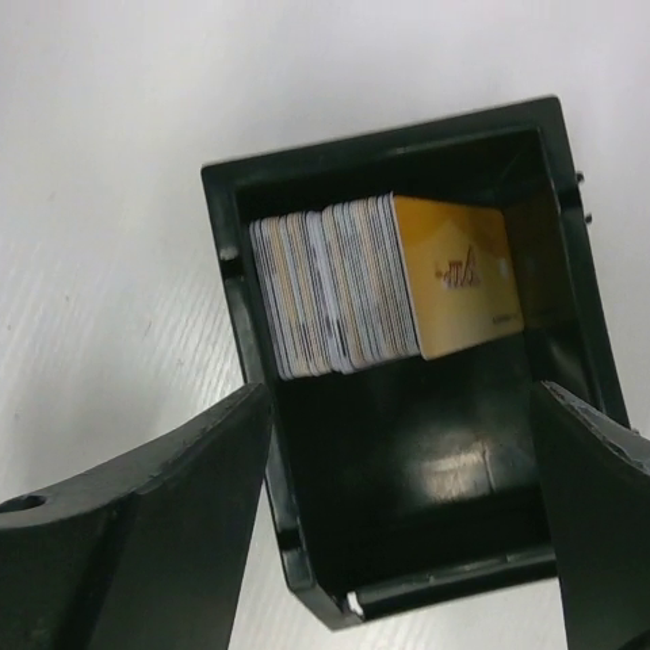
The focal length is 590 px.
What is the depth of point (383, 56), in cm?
26.5
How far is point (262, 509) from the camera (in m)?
0.262
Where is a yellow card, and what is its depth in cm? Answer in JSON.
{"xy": [452, 236], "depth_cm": 21.4}
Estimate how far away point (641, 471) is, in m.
0.087
